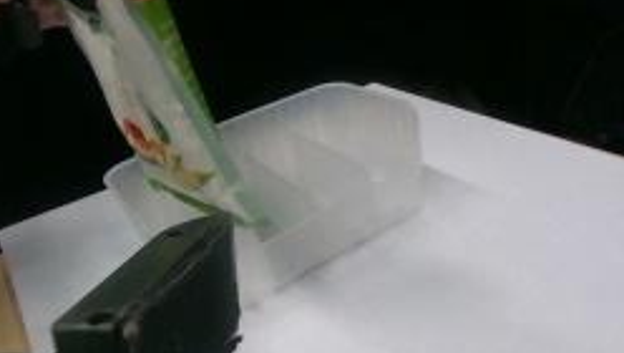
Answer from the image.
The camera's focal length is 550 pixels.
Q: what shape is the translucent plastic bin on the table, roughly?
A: rectangular with rounded corners
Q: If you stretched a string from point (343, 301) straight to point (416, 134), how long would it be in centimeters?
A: 16 cm or so.
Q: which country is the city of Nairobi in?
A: Kenya
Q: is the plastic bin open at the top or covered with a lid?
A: open, no lid
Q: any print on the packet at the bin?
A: Yes, it has a red, orange and green printed design on a whitish background.
